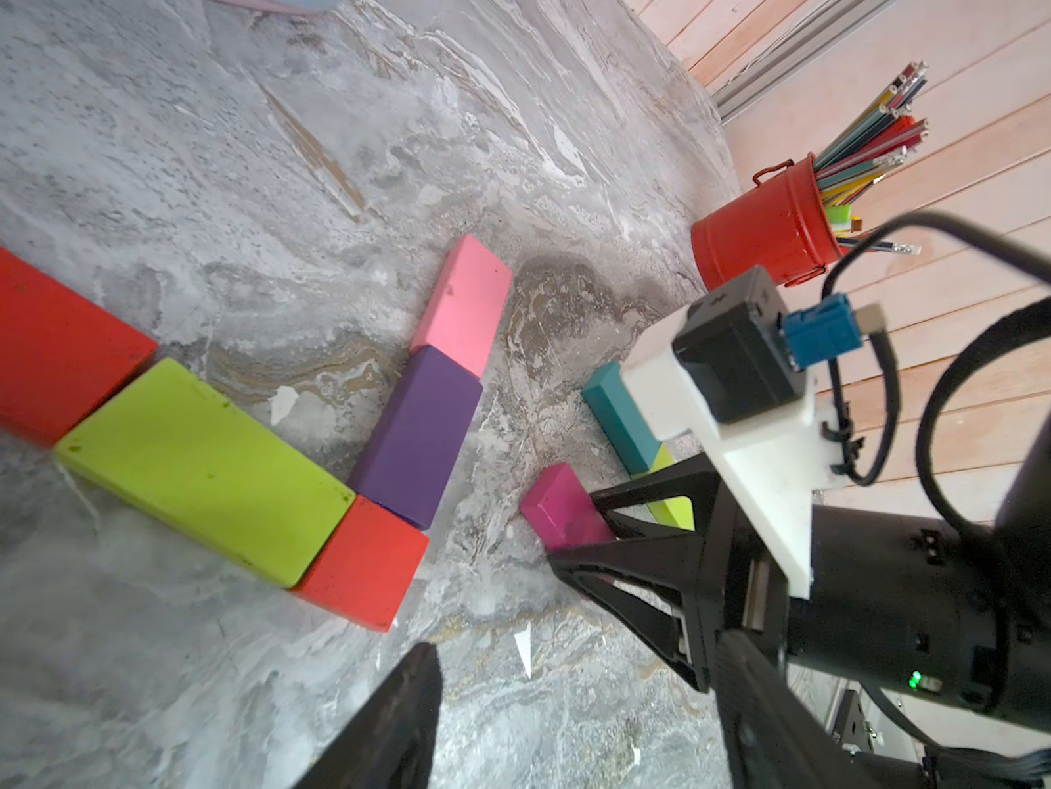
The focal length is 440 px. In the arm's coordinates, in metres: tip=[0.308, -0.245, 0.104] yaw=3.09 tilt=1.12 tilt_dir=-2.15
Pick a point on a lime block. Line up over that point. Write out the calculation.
Lime block: pixel (206, 470)
Spot straight below the gripper: (389, 640)
Error right in the picture ~ -0.064 m
Error up in the picture ~ 0.040 m
Picture right, in the arm's axes = (cos(yaw), sin(yaw)) = (cos(3.09), sin(3.09)) = (-0.999, 0.052)
Picture up, in the arm's axes = (-sin(yaw), cos(yaw)) = (-0.052, -0.999)
Move = error right * picture right + error up * picture up = -0.064 * (-0.999, 0.052) + 0.040 * (-0.052, -0.999) = (0.062, -0.043) m
Target = tip + move = (0.308, -0.245) + (0.062, -0.043) = (0.370, -0.288) m
Distance to move = sqrt(0.062**2 + (-0.043)**2) = 0.075 m
Already lined up (within 0.02 m)? 0.075 >= 0.02, so no
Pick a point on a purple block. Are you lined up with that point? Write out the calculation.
Purple block: pixel (416, 435)
Spot straight below the gripper: (389, 640)
Error right in the picture ~ -0.009 m (measured parallel to the ground, though from here the point appears right of the landing spot)
Error up in the picture ~ 0.063 m
Picture right, in the arm's axes = (cos(yaw), sin(yaw)) = (cos(3.09), sin(3.09)) = (-0.999, 0.052)
Picture up, in the arm's axes = (-sin(yaw), cos(yaw)) = (-0.052, -0.999)
Move = error right * picture right + error up * picture up = -0.009 * (-0.999, 0.052) + 0.063 * (-0.052, -0.999) = (0.006, -0.063) m
Target = tip + move = (0.308, -0.245) + (0.006, -0.063) = (0.314, -0.308) m
Distance to move = sqrt(0.006**2 + (-0.063)**2) = 0.063 m
Lined up (within 0.02 m)? 0.063 >= 0.02, so no
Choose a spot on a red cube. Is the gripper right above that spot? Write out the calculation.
Red cube: pixel (361, 559)
Spot straight below the gripper: (389, 640)
Error right in the picture ~ -0.020 m
Error up in the picture ~ 0.022 m
Picture right, in the arm's axes = (cos(yaw), sin(yaw)) = (cos(3.09), sin(3.09)) = (-0.999, 0.052)
Picture up, in the arm's axes = (-sin(yaw), cos(yaw)) = (-0.052, -0.999)
Move = error right * picture right + error up * picture up = -0.020 * (-0.999, 0.052) + 0.022 * (-0.052, -0.999) = (0.019, -0.023) m
Target = tip + move = (0.308, -0.245) + (0.019, -0.023) = (0.327, -0.268) m
Distance to move = sqrt(0.019**2 + (-0.023)**2) = 0.030 m
Lined up (within 0.02 m)? 0.030 >= 0.02, so no
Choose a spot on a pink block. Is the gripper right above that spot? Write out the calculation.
Pink block: pixel (468, 304)
Spot straight below the gripper: (389, 640)
Error right in the picture ~ 0.004 m
Error up in the picture ~ 0.122 m
Picture right, in the arm's axes = (cos(yaw), sin(yaw)) = (cos(3.09), sin(3.09)) = (-0.999, 0.052)
Picture up, in the arm's axes = (-sin(yaw), cos(yaw)) = (-0.052, -0.999)
Move = error right * picture right + error up * picture up = 0.004 * (-0.999, 0.052) + 0.122 * (-0.052, -0.999) = (-0.010, -0.122) m
Target = tip + move = (0.308, -0.245) + (-0.010, -0.122) = (0.298, -0.367) m
Distance to move = sqrt((-0.010)**2 + (-0.122)**2) = 0.122 m
Lined up (within 0.02 m)? 0.122 >= 0.02, so no
